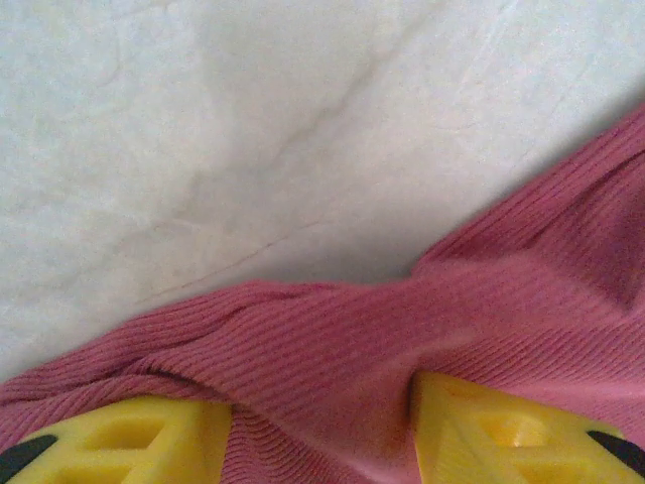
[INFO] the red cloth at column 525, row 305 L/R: right
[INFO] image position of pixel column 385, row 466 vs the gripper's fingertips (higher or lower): lower
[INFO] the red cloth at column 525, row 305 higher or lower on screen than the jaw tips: higher
